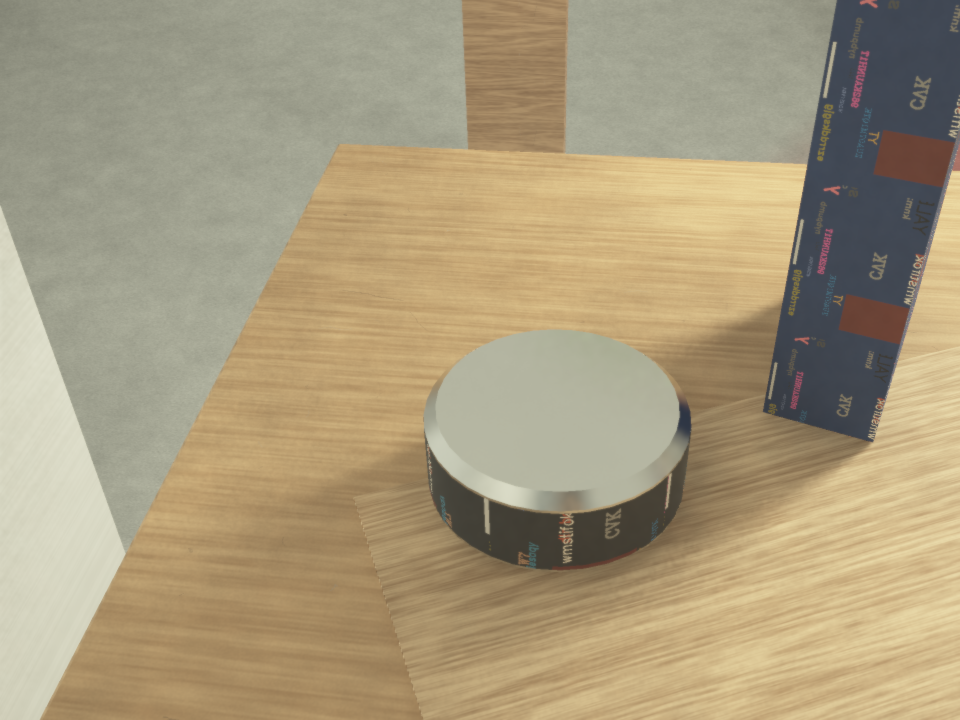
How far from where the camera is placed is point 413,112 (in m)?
2.02

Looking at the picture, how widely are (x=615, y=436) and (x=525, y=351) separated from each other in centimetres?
5.0

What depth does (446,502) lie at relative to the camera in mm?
338

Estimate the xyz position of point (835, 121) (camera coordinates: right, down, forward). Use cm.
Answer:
(10.3, -6.9, 31.3)

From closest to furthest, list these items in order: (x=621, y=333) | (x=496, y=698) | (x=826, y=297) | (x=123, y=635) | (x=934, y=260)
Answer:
(x=496, y=698)
(x=123, y=635)
(x=826, y=297)
(x=621, y=333)
(x=934, y=260)

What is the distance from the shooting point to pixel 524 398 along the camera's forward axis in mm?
345

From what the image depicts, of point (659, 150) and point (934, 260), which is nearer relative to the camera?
point (934, 260)

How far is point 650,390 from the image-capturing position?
0.35 metres

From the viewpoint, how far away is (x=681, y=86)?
2.07 metres

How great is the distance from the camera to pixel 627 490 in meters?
0.32

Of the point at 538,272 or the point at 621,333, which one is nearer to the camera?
the point at 621,333

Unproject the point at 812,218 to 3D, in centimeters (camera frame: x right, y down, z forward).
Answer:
(10.3, -4.4, 33.4)

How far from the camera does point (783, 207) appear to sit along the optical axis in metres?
0.50

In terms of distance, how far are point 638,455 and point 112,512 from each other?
1.05 meters

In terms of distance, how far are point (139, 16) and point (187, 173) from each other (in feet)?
2.52

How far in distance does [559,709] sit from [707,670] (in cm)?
4.4

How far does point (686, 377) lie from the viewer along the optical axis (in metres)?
0.41
